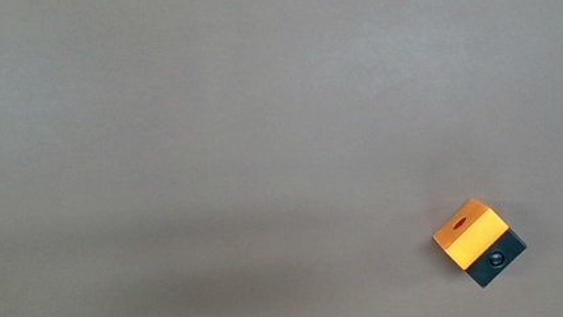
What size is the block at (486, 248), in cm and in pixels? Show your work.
True size ≈ 8.4 cm
Endpoints: (455, 215), (504, 268)
Size in the image = sqrt((504 - 455)^2 + (268 - 215)^2) = 72 px
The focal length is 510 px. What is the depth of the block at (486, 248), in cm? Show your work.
Depth = focal length * true size / size in the image = 510 * 8.4 / 72 = 59.5 cm
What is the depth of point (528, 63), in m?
0.627
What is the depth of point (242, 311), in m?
0.664
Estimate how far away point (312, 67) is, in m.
0.629
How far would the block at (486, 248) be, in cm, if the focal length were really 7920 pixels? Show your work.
Depth = focal length * true size / size in the image = 7920 * 8.4 / 72 = 924.0 cm
